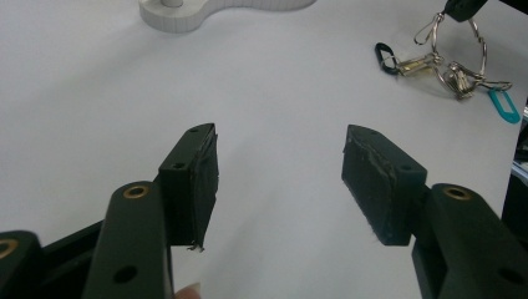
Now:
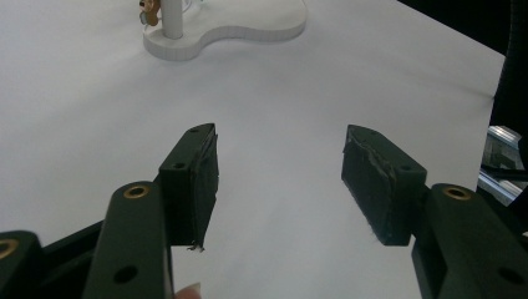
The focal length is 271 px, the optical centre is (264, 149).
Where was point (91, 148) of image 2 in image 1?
[81, 130]
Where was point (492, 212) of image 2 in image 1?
on the gripper
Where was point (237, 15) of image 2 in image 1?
out of view
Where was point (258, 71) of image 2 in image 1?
[266, 45]
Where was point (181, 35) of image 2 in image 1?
[181, 3]
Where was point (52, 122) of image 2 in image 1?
[38, 101]
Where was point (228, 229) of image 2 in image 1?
[231, 222]
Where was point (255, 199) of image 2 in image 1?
[262, 188]
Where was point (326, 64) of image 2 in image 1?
[342, 37]
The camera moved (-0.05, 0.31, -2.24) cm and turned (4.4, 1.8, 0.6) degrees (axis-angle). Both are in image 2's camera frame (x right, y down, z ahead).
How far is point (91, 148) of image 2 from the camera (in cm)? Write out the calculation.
Same point in image 1: (81, 130)
Lens distortion: small
Corrected for the turn = (81, 130) rotated by (-4.4, -1.8, -0.6) degrees = (69, 153)
Disparity in x = 69 - 91 = -22 px
Pixels from centre = 69 - 264 = -195 px
Depth = (focal length * move right - pixels from centre * move ahead) / disparity = (271 * (-0.05) - (-195) * (-2.24)) / (-22) = (-13.55 - 436.8) / (-22) = -450.35 / (-22) = 20.5 cm
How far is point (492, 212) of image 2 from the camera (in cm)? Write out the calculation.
Same point in image 1: it moves with the camera, so can't triangulate
Depth by eye: about 6.7 cm
